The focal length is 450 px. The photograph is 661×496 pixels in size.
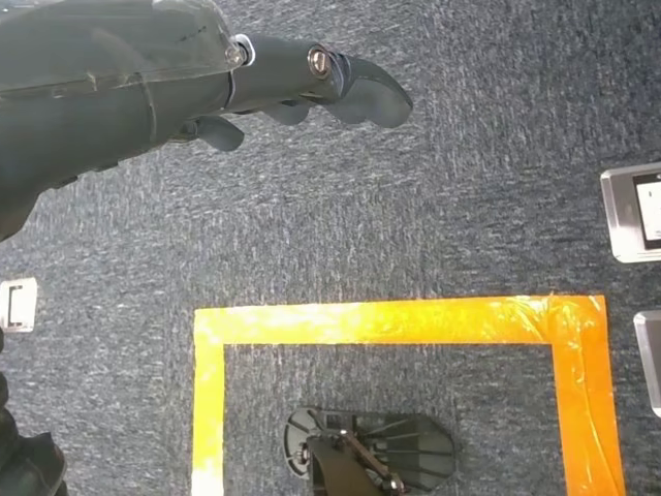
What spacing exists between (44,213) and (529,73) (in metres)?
0.992

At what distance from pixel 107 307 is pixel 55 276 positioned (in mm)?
173

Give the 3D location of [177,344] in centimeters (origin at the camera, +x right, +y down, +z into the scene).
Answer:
(-27.9, 17.5, 78.8)

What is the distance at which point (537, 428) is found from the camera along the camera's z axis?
587mm

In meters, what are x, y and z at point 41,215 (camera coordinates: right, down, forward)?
(-0.662, -0.075, 0.961)

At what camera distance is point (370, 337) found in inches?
26.24

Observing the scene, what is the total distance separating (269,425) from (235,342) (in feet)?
0.468

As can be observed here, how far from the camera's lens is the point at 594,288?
591 mm

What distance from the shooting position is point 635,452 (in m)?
0.554

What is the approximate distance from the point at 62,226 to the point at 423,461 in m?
0.850

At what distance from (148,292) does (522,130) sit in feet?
2.256

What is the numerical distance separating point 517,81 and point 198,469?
2.604 ft

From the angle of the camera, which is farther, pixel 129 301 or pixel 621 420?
pixel 129 301

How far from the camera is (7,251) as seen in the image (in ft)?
3.229

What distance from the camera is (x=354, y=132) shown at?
723 millimetres

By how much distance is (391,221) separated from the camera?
0.682m

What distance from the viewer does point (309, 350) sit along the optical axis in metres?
0.696

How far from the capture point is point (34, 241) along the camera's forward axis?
3.133 ft

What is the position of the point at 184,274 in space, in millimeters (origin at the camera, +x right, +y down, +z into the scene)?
(-270, 48, 800)

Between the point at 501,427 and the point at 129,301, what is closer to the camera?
the point at 501,427
